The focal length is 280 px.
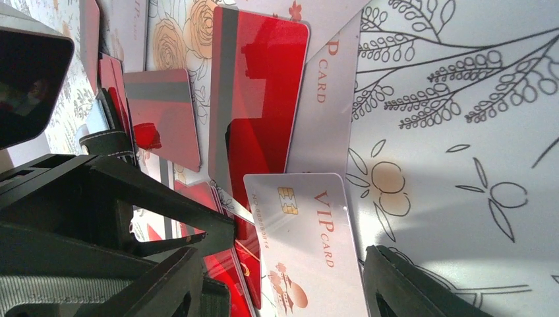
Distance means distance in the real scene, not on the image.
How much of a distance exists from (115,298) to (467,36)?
0.317 feet

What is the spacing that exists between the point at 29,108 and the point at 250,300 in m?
0.135

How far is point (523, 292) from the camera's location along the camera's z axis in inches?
2.70

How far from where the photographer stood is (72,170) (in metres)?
0.128

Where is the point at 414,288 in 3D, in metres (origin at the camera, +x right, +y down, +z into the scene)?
(0.030, 0.029, 0.064)

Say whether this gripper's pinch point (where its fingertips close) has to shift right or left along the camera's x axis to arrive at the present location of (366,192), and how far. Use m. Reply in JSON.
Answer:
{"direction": "right", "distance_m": 0.026}

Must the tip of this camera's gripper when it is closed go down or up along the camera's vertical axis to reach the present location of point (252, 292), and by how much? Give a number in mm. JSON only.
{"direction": "down", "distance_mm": 39}

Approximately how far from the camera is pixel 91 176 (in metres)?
0.134

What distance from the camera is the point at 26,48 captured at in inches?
3.30

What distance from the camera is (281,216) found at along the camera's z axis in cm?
12.3

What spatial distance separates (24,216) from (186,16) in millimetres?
107

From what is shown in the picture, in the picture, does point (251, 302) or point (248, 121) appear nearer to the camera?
point (248, 121)

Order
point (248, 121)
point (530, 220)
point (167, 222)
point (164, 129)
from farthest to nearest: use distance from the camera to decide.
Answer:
1. point (167, 222)
2. point (164, 129)
3. point (248, 121)
4. point (530, 220)

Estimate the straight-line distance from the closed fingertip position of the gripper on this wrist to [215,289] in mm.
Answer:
29

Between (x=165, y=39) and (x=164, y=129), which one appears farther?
(x=164, y=129)

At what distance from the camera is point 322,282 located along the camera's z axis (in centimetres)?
11.6

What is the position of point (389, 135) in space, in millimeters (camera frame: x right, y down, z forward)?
(31, -7, 82)

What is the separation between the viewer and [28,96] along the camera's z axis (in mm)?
94

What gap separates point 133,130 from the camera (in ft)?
0.728

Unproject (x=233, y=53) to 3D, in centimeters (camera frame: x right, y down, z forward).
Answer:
(-2.0, -4.5, 11.9)

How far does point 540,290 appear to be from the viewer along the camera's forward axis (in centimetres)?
6.6

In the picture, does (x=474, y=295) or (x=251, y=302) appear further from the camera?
(x=251, y=302)

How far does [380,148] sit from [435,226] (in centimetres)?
2.6

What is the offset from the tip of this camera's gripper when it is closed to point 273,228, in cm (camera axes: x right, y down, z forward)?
(-0.5, -0.3, 3.4)

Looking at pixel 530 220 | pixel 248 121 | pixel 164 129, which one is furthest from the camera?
pixel 164 129

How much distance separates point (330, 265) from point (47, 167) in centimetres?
14.2

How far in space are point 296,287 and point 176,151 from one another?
0.108 meters
